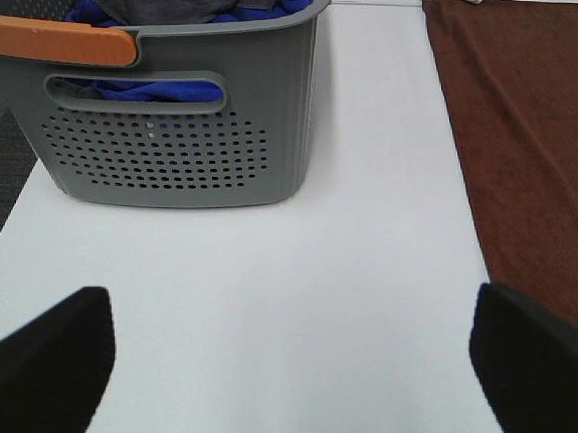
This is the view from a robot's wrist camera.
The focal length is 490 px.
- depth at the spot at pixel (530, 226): 44.2 cm.
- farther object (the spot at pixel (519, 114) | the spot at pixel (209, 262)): The spot at pixel (519, 114).
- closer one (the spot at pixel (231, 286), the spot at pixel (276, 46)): The spot at pixel (276, 46).
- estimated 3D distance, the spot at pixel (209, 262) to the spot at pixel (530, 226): 28.3 cm.
